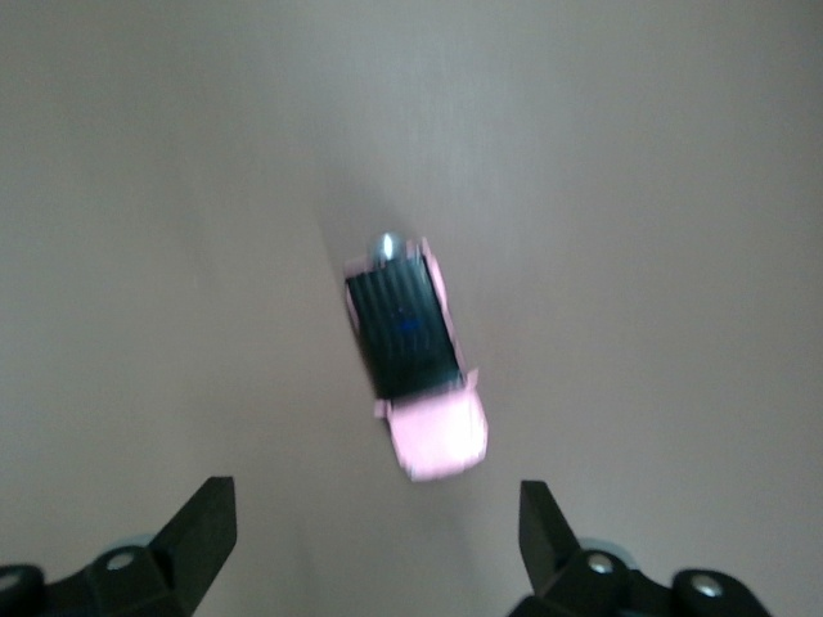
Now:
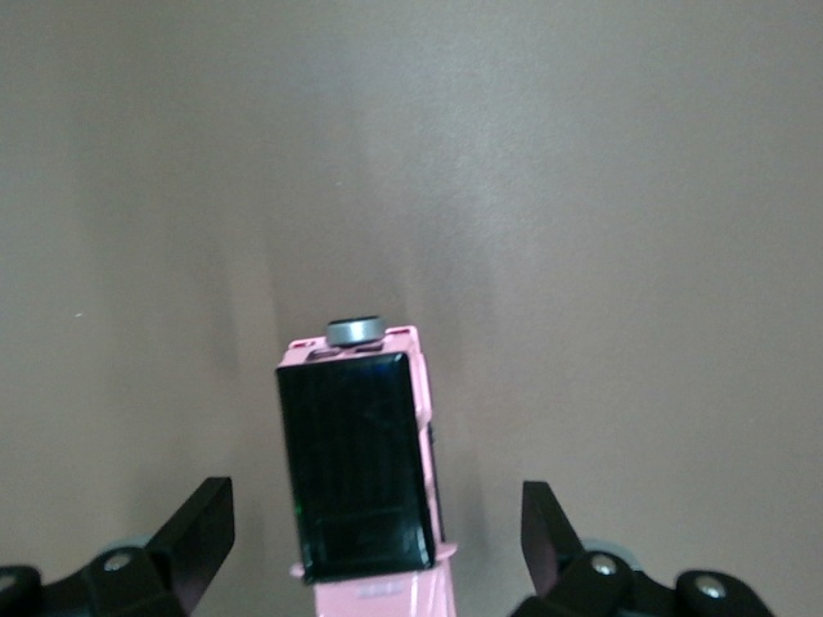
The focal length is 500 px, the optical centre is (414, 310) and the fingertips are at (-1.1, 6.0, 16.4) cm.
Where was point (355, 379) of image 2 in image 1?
[395, 275]
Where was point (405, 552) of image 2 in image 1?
[444, 378]
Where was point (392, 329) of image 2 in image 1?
[411, 241]
